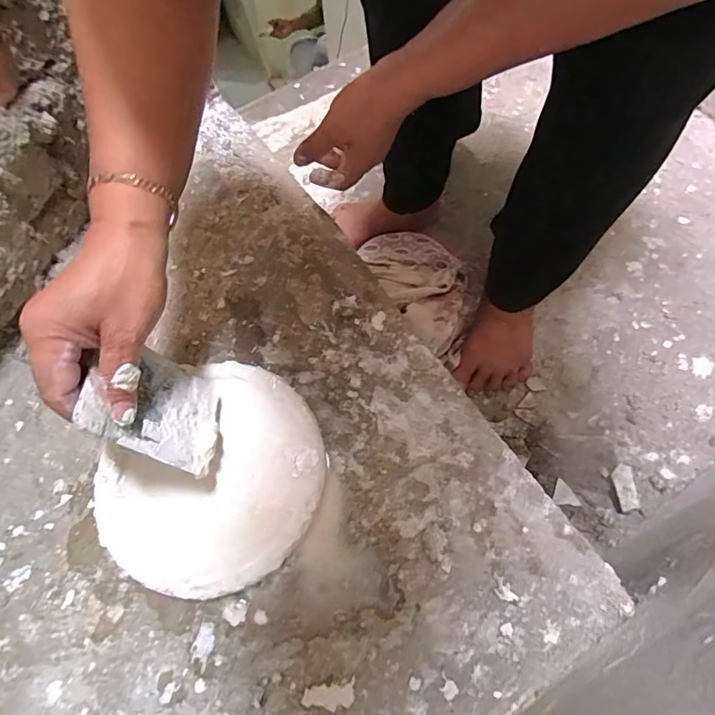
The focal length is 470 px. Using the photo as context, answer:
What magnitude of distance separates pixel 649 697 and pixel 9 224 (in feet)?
1.708

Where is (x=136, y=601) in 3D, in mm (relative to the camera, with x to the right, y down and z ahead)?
(-163, 180, 348)

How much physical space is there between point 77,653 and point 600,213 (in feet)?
2.017

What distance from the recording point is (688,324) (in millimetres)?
664

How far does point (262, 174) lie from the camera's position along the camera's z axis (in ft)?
1.697

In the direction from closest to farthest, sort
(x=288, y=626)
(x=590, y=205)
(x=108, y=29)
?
1. (x=108, y=29)
2. (x=288, y=626)
3. (x=590, y=205)

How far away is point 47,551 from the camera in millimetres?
364

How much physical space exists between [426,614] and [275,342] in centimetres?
25.2

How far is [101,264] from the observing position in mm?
265

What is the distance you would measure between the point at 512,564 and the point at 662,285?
553mm

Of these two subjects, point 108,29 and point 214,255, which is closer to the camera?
point 108,29

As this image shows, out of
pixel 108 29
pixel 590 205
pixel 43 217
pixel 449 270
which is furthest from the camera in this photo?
pixel 449 270

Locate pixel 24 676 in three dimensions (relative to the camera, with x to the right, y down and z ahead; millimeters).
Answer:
(-234, 224, 331)

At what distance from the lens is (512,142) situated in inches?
31.91

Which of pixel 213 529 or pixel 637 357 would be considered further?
pixel 637 357

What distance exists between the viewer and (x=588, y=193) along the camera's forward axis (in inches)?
19.46

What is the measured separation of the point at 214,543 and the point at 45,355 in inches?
7.08

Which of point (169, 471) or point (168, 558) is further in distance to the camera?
point (169, 471)

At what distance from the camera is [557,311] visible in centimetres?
69.6

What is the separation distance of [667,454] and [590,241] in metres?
0.287

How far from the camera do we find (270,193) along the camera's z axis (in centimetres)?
49.8

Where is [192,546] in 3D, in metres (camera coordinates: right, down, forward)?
(-0.124, 0.140, 0.351)

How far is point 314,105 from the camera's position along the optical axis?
0.882m
